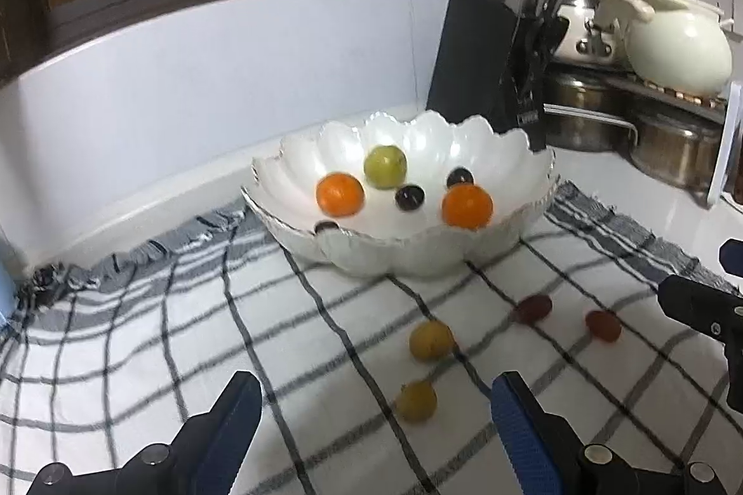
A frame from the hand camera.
Operator: the yellow-green fruit near (417, 400) broader than 4cm
Robot: No
Operator: Which one's further back, the yellow-green fruit near (417, 400) or the white scalloped bowl?
Robot: The white scalloped bowl
Operator: Estimate how far from the lens the green fruit near (385, 165) is.
Robot: 40.1cm
